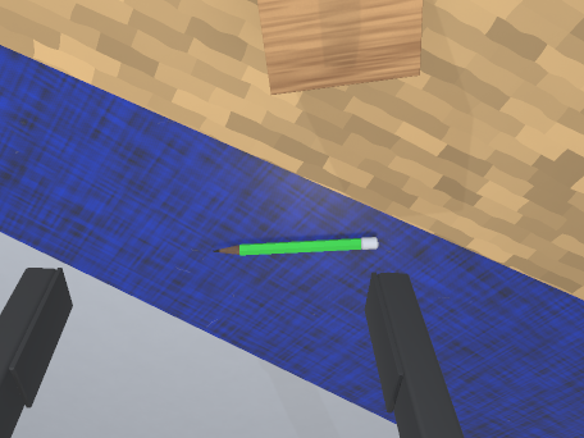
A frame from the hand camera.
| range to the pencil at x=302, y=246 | 14 in |
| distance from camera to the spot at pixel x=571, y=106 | 11 in |
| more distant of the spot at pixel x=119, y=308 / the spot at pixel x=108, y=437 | the spot at pixel x=108, y=437 |
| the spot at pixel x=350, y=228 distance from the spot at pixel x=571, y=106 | 6 in |
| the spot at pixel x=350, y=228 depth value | 14 in |
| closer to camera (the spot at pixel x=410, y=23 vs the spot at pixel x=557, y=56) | the spot at pixel x=410, y=23 |
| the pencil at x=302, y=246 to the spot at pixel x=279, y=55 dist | 6 in |
